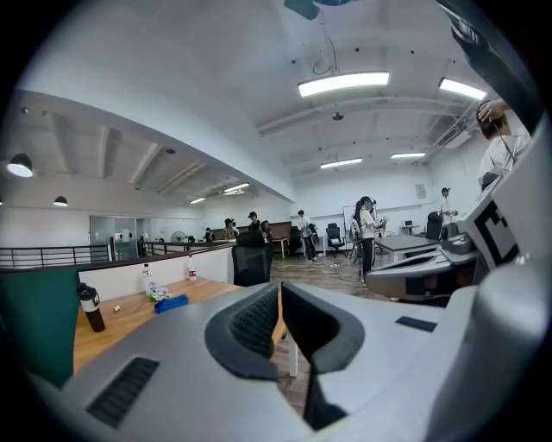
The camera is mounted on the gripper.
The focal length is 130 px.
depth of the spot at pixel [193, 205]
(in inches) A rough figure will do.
The camera is 205 inches from the spot at pixel [193, 205].
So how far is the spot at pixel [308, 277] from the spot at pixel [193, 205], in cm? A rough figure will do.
Close to 536 centimeters.
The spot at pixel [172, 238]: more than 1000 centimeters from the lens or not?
no
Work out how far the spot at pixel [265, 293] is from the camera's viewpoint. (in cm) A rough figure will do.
Estimated at 9 centimeters.
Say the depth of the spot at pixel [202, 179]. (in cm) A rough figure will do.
Close to 442 centimeters.
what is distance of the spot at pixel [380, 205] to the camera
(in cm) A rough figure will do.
That's 397 centimeters.
